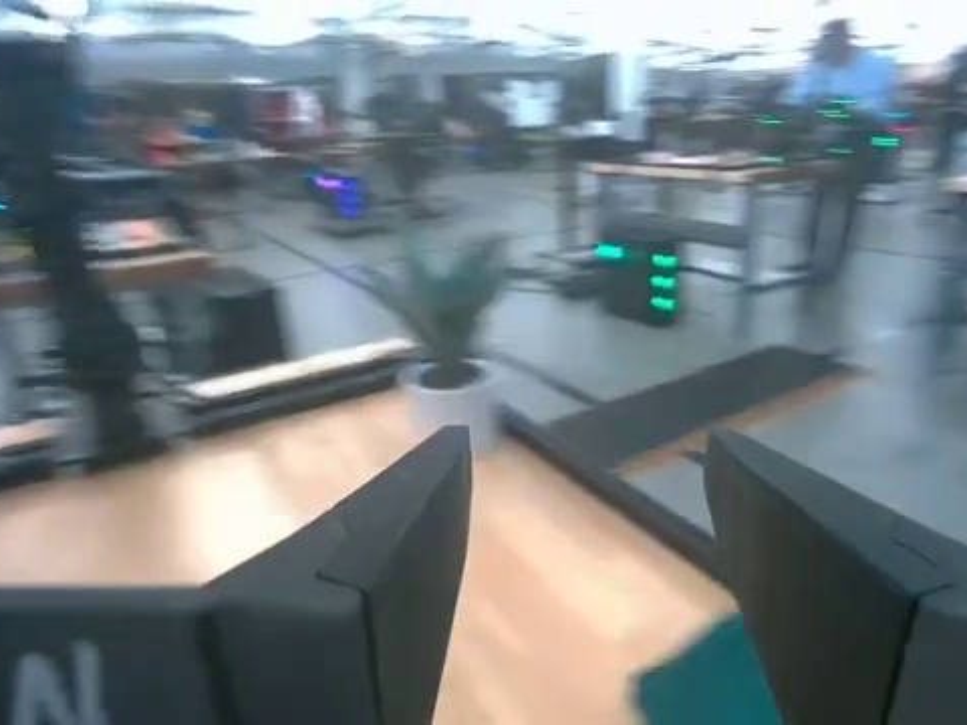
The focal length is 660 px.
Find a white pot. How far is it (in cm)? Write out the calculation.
Pixel: (466, 405)
Endpoints: (410, 409), (499, 406)
Span in the image = √((499 − 410)² + (409 − 406)²) = 89 px
Actual span ≈ 9.2 cm
Distance = focal length × actual span / span in the image = 660 × 9.2 / 89 = 68.2 cm
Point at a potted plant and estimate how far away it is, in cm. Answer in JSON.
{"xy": [440, 301], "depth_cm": 64.4}
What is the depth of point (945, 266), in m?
2.902
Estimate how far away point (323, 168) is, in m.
5.323
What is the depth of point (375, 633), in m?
0.069
